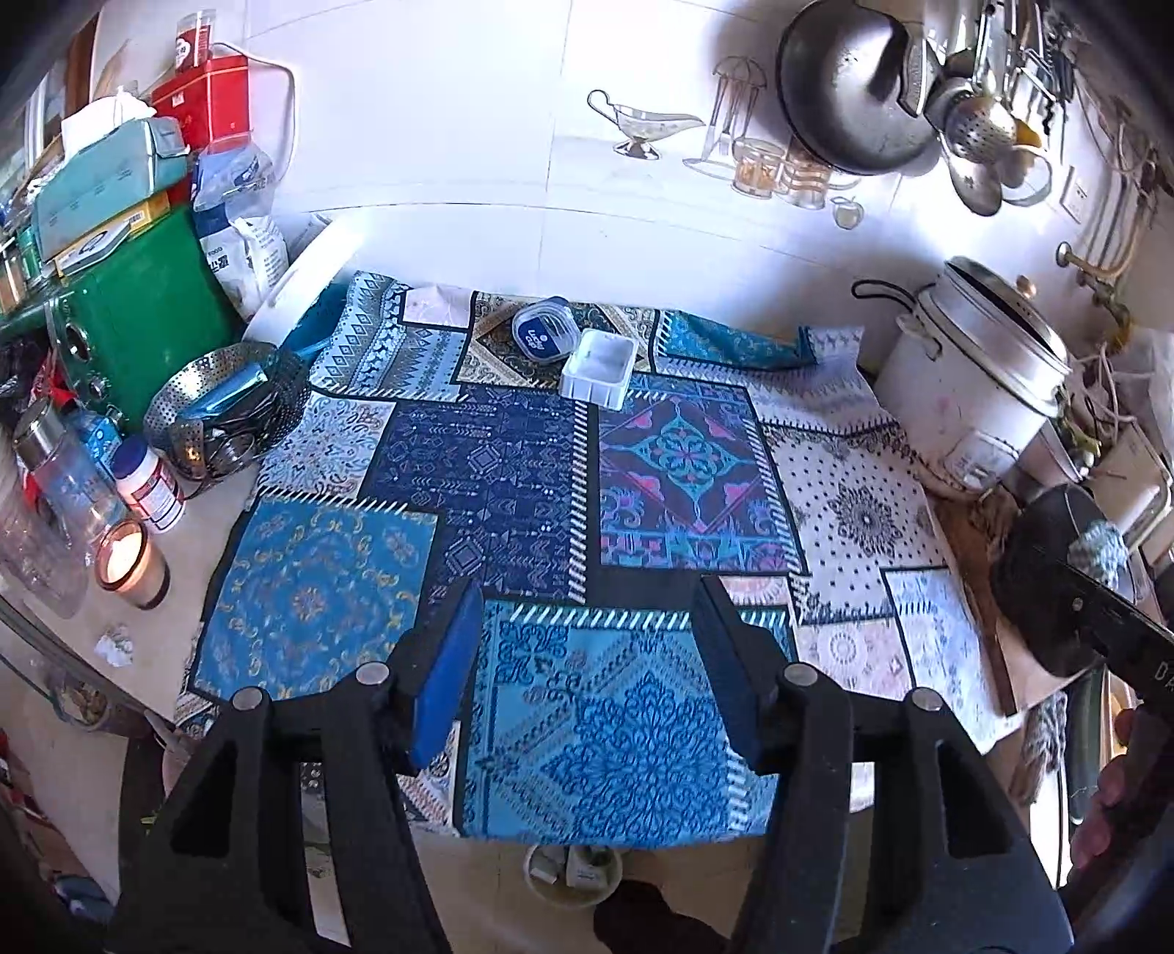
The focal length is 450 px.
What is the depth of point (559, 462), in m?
0.43
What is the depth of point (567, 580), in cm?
34.8
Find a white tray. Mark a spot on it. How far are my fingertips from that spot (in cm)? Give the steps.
Where the fingertips would meet: at (587, 591), depth: about 13.1 cm
White tray: at (599, 365), depth: about 50.2 cm
Forward = object depth - fingertip depth = 50.2 - 13.1 = 37.1 cm
Right of the fingertips: about 1.3 cm
Down from the fingertips: about -15.7 cm
Total distance = sqrt(forward^2 + right^2 + down^2) = sqrt(37.1^2 + 1.3^2 + (-15.7)^2) = 40.3 cm
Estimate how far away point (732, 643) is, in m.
0.09
